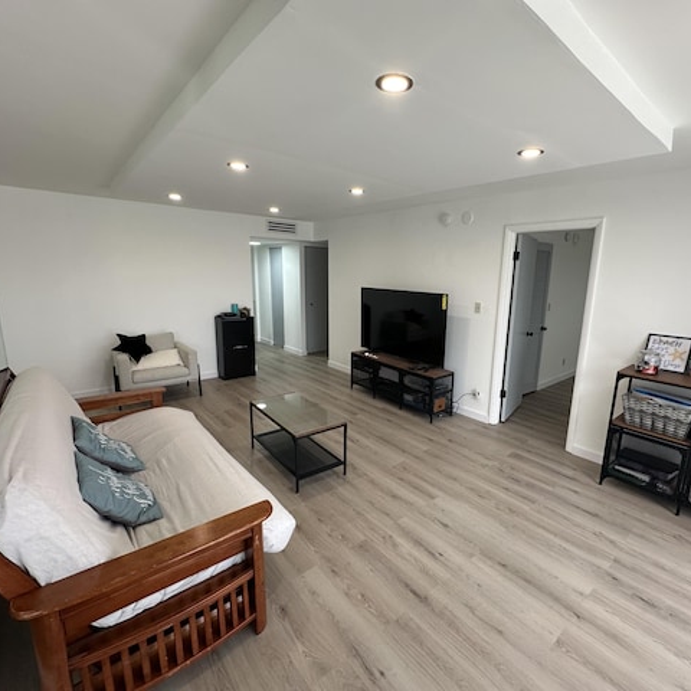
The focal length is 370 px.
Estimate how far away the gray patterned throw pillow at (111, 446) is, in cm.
191.7
